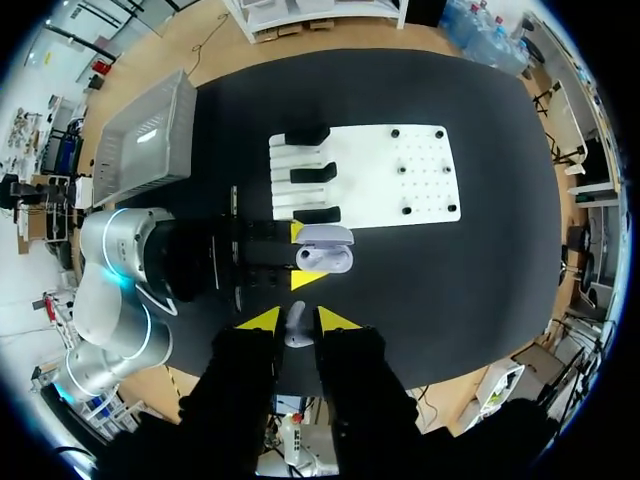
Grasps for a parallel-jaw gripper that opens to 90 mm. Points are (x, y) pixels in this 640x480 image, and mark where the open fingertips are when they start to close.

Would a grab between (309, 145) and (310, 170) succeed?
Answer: No

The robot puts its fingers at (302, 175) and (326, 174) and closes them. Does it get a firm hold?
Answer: No

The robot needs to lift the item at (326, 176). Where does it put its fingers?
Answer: [[313, 163], [315, 190]]

